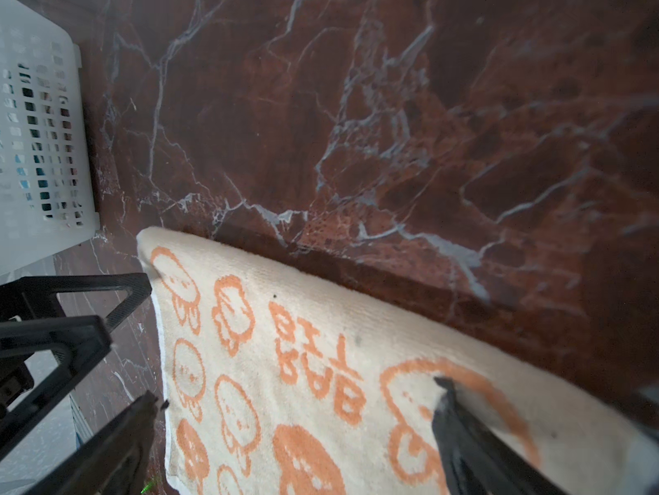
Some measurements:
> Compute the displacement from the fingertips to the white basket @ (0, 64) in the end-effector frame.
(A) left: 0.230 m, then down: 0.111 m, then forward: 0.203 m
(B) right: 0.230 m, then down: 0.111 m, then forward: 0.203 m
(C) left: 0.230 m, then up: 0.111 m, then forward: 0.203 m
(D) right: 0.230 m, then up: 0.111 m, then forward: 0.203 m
C
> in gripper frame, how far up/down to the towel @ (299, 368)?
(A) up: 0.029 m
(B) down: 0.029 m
B
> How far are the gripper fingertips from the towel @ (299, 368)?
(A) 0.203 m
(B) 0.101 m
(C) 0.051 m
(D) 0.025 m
C
